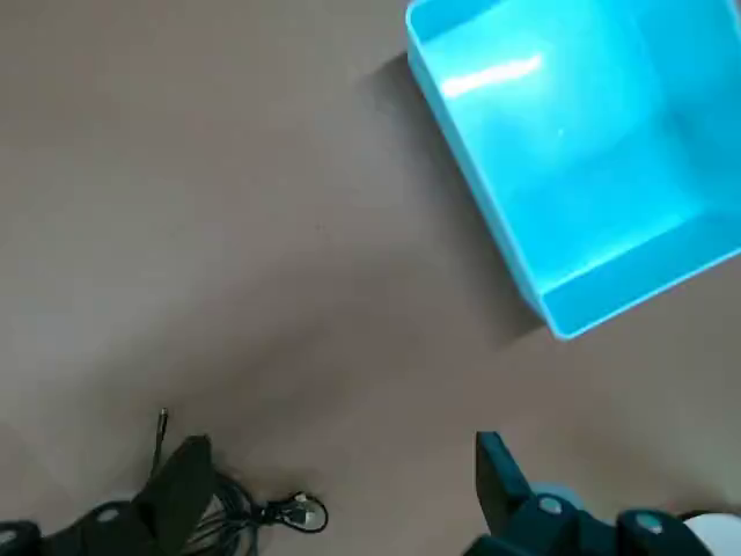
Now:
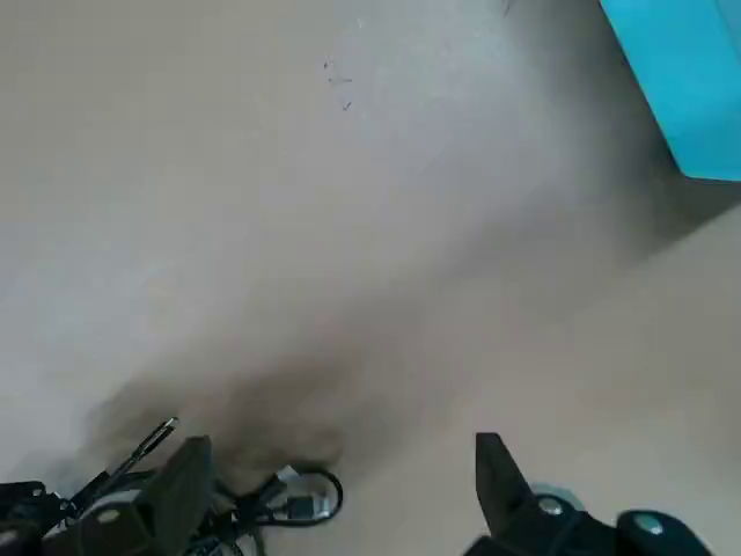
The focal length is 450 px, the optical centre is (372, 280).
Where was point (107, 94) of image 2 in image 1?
[184, 235]
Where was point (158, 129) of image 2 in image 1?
[214, 256]
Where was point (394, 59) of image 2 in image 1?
[357, 224]
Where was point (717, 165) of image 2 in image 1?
[531, 303]
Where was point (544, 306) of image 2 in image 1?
[444, 369]
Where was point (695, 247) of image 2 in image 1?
[535, 338]
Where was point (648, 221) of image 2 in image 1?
[507, 322]
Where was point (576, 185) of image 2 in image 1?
[464, 300]
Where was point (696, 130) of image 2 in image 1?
[521, 284]
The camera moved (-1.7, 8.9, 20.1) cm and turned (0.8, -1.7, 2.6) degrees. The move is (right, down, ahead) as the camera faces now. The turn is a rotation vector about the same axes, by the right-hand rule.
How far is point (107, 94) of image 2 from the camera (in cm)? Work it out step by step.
Same point in image 1: (184, 235)
Lens distortion: small
Without the rotation = (184, 235) rotated by (-0.8, 1.7, -2.6) degrees = (198, 250)
Disparity in y = 250 - 94 = 156 px
Pixels from centre = 250 - 280 = -30 px
Depth = (focal length * move down - pixels from centre * move ahead) / disparity = (450 * 8.9 - (-30) * 20.1) / 156 = (4005 - (-603)) / 156 = 4608 / 156 = 29.5 cm
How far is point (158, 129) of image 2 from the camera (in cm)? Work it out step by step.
Same point in image 1: (214, 256)
Lens distortion: small
Without the rotation = (214, 256) rotated by (-0.8, 1.7, -2.6) degrees = (228, 269)
Disparity in y = 269 - 129 = 140 px
Pixels from centre = 269 - 280 = -11 px
Depth = (focal length * move down - pixels from centre * move ahead) / disparity = (450 * 8.9 - (-11) * 20.1) / 140 = (4005 - (-221.1)) / 140 = 4226.1 / 140 = 30.2 cm
